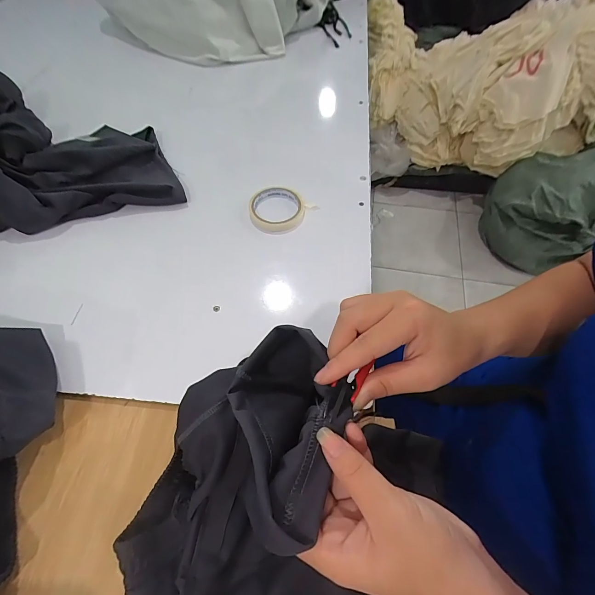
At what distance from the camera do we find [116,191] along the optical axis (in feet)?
1.803

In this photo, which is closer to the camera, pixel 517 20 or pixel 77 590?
pixel 77 590

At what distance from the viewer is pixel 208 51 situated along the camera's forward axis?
788 mm

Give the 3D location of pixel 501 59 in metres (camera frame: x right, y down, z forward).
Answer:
(0.778, -0.909, 1.246)

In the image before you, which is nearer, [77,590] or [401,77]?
[77,590]

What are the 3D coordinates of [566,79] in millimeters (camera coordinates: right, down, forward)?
(978, -793, 1188)

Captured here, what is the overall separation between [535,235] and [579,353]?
4.285 ft

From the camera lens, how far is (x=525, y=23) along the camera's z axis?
4.061 ft

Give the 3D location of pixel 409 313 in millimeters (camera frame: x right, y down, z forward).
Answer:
(78, 11, 229)

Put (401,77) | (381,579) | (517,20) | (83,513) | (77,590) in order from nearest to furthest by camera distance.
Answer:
(381,579)
(77,590)
(83,513)
(517,20)
(401,77)

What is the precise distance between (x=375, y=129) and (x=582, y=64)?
0.761m

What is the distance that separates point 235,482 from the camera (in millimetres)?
301

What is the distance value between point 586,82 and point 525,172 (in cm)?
36.1

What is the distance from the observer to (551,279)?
32.9 cm

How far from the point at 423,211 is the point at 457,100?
0.471 m

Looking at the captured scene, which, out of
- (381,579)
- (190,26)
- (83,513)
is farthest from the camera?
(190,26)

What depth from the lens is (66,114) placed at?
3.575 ft

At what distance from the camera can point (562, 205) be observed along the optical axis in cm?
114.5

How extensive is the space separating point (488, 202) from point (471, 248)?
0.207 m

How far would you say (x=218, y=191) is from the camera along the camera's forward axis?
1.303 meters

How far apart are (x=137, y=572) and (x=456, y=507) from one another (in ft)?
0.954

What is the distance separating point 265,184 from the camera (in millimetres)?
1375

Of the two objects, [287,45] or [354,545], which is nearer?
[354,545]
